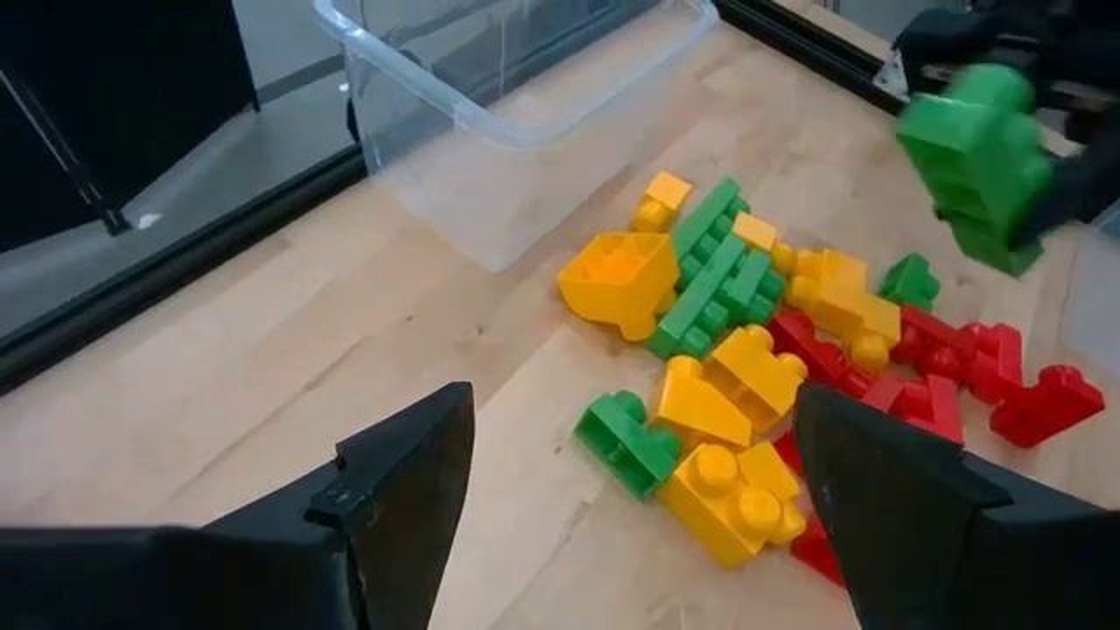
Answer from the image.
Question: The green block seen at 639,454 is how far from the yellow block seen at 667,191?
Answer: 23.9 centimeters.

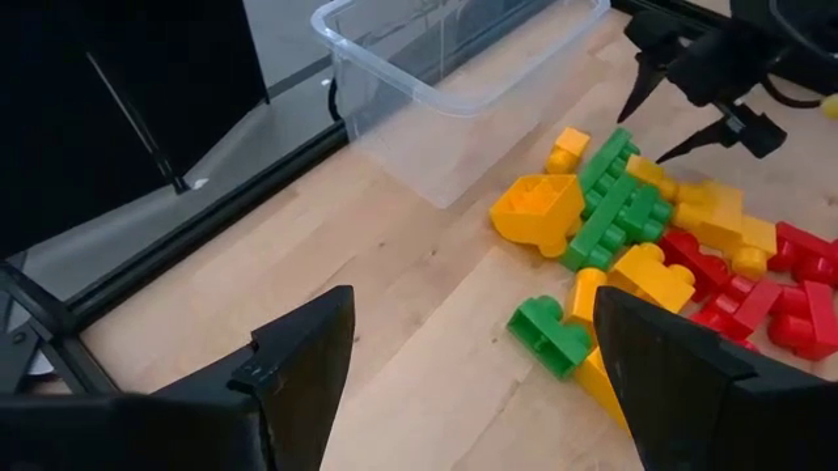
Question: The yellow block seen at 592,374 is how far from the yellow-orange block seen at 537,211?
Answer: 14.6 centimeters.

